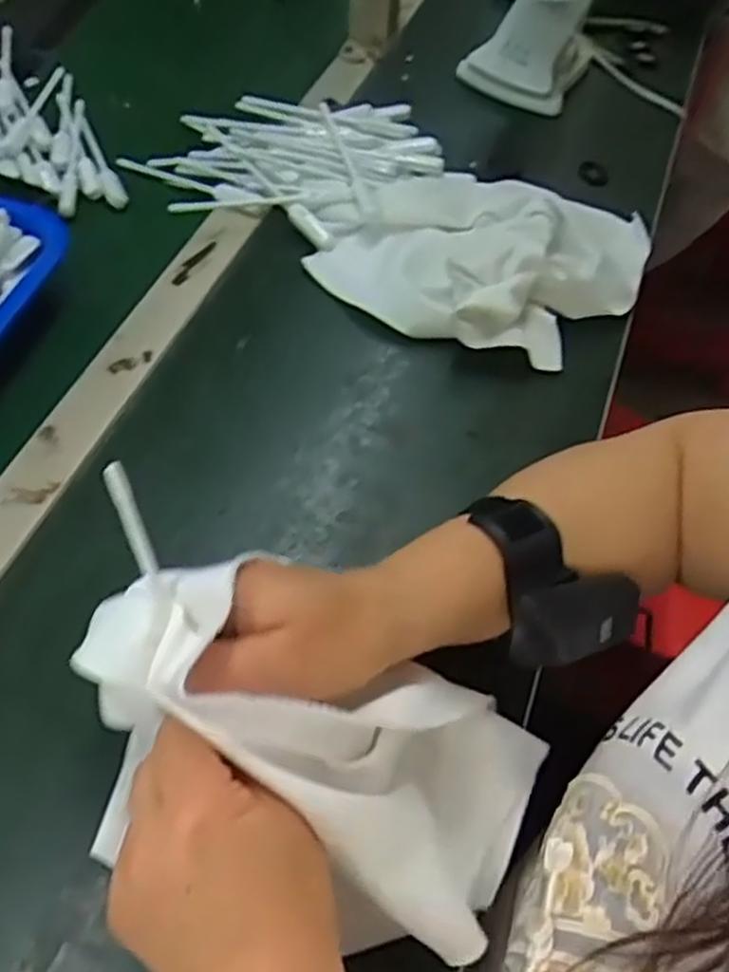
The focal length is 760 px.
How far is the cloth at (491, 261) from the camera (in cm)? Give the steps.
Edges: (288, 214), (634, 301)
Real span ≈ 26.9 cm
Apparent span = √((634 − 288)² + (301 − 214)²) = 357 px
Depth = focal length × real span ÷ apparent span = 760 × 26.9 ÷ 357 = 57.3 cm
